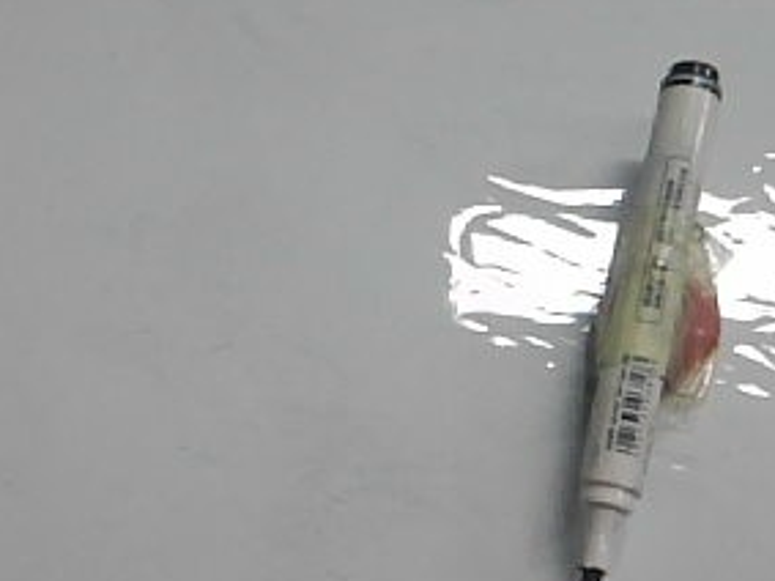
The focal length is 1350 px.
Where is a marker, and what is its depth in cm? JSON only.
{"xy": [650, 267], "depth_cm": 32.4}
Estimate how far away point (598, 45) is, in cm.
38.0
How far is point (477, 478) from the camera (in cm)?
32.8
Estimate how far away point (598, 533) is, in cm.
30.7
